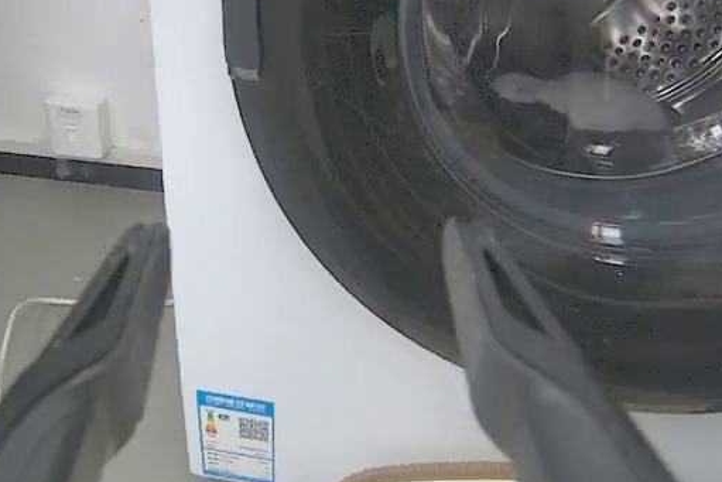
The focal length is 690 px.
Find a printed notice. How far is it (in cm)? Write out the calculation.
Location: (236, 417)
Endpoints: (200, 437), (274, 439)
Apparent span = sqrt((274 - 200)**2 + (439 - 437)**2) = 74 px
Real span ~ 6.8 cm
Distance = focal length * real span / apparent span = 690 * 6.8 / 74 = 63.4 cm
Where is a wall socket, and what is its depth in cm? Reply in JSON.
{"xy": [72, 113], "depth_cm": 112.1}
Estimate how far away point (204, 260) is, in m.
0.52
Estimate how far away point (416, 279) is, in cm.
45.0
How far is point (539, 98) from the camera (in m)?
0.45
